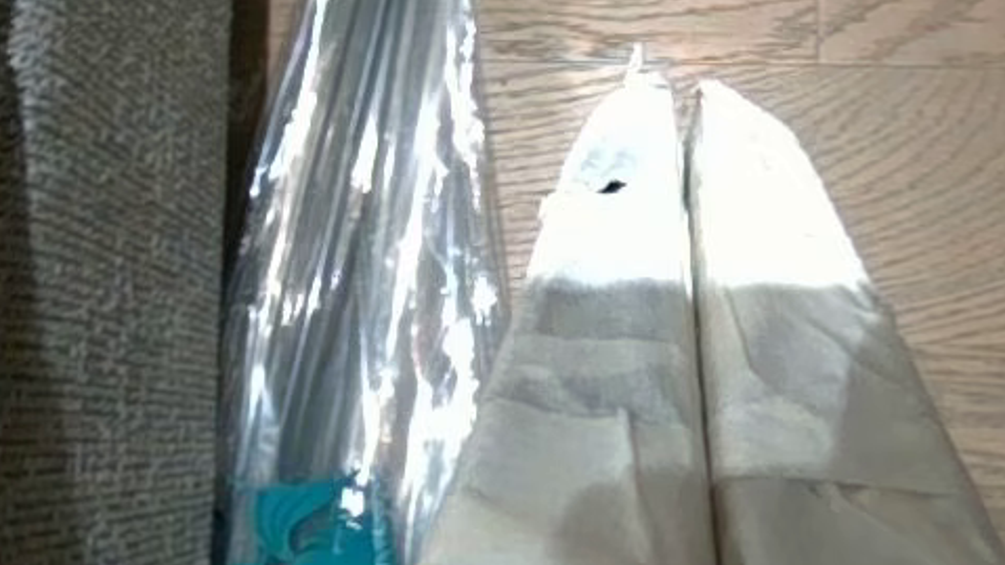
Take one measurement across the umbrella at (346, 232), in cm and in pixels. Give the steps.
True size ≈ 10.8 cm
Endpoints: (249, 221), (497, 250)
Size in the image = sqrt((497 - 249)^2 + (250 - 221)^2) = 250 px
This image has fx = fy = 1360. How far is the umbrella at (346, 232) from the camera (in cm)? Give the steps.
Distance from the camera = focal length * true size / size in the image = 1360 * 10.8 / 250 = 58.8 cm
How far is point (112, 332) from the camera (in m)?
0.388
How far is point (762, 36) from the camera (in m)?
0.648
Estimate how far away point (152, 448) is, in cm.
42.4
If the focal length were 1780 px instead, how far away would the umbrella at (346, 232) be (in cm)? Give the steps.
Distance from the camera = focal length * true size / size in the image = 1780 * 10.8 / 250 = 76.9 cm
